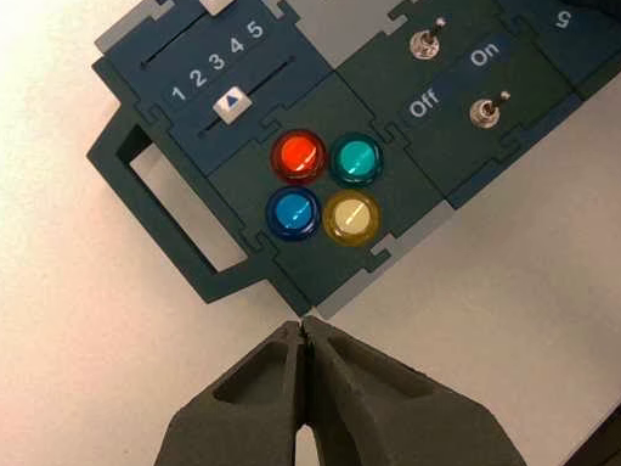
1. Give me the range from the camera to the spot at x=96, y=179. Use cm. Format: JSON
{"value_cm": 40.7}
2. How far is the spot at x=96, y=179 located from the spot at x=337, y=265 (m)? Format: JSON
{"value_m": 0.218}
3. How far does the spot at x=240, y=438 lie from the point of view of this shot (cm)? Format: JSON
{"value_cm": 7.5}
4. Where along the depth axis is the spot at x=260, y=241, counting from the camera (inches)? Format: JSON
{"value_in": 12.2}
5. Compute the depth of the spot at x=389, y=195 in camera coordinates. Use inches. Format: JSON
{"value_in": 12.4}
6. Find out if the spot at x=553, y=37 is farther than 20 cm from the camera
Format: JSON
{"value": true}
